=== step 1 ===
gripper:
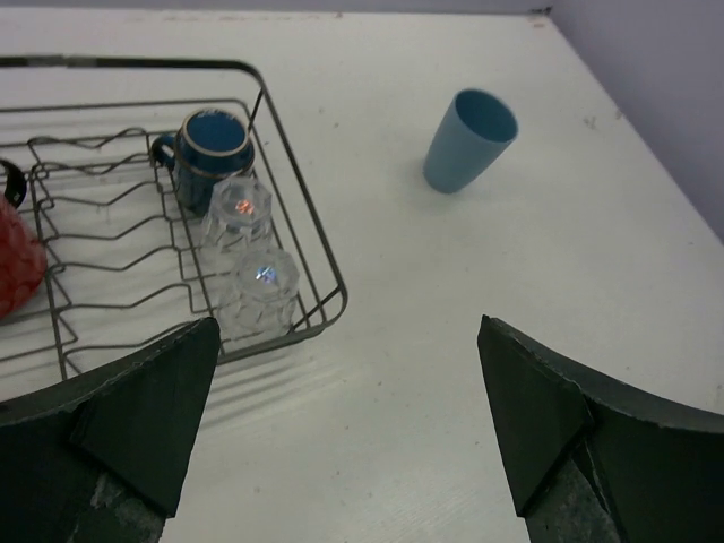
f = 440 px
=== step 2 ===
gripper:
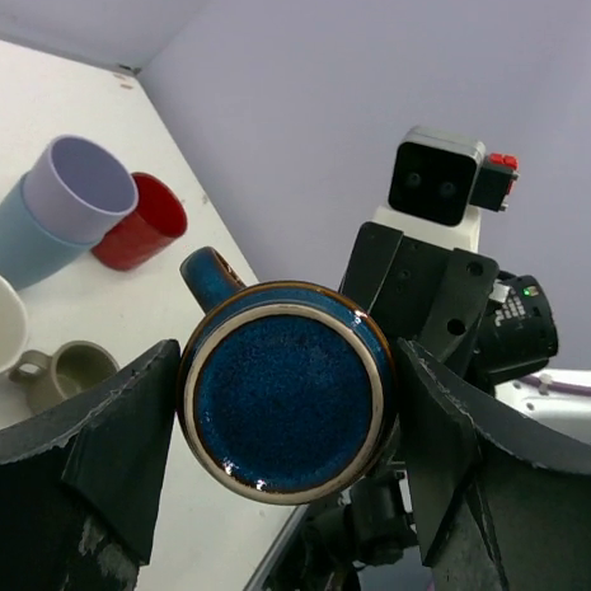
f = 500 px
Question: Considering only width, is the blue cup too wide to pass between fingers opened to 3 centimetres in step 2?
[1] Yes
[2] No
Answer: [1] Yes

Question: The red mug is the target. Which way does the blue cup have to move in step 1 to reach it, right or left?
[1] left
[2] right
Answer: [1] left

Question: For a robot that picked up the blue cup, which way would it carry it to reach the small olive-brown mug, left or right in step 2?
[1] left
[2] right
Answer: [1] left

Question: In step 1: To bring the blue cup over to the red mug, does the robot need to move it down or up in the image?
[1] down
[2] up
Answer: [1] down

